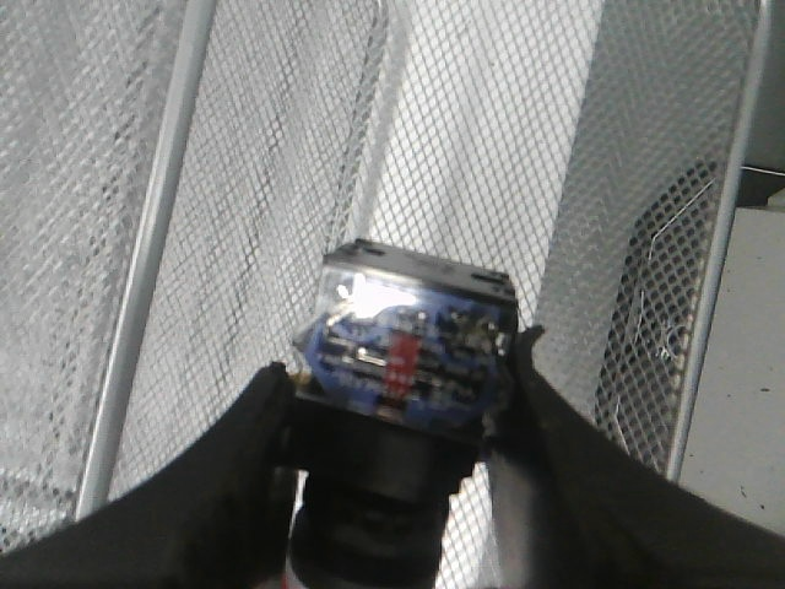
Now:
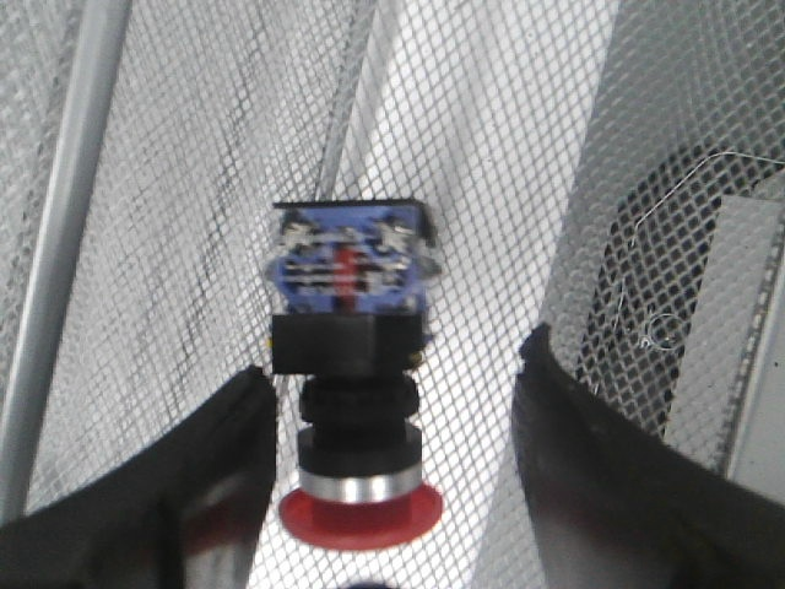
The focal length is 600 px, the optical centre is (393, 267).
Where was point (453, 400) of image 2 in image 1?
hidden
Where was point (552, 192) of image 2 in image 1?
[542, 191]
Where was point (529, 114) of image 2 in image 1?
[521, 125]
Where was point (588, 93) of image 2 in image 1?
[571, 106]
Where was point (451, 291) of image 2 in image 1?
hidden
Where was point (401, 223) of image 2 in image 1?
moved
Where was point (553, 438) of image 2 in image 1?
on the gripper
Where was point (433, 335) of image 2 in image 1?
hidden
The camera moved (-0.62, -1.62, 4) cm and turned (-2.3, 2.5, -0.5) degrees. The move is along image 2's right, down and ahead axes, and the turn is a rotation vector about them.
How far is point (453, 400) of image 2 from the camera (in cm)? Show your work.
Match in image 1: hidden, so can't triangulate
Depth: about 25.0 cm
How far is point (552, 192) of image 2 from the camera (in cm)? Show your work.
Match in image 1: (542, 191)
Lens distortion: small
Corrected for the turn = (542, 191) rotated by (2.3, -2.5, 0.5) degrees = (516, 168)
Parallax in x = 516 - 552 = -36 px
Pixels from centre = 516 - 393 = 123 px
Depth = (focal length * move right - pixels from centre * move ahead) / parallax = (600 * (-0.62) - 123 * 4) / (-36) = (-372 - 492) / (-36) = -864 / (-36) = 24.0 cm
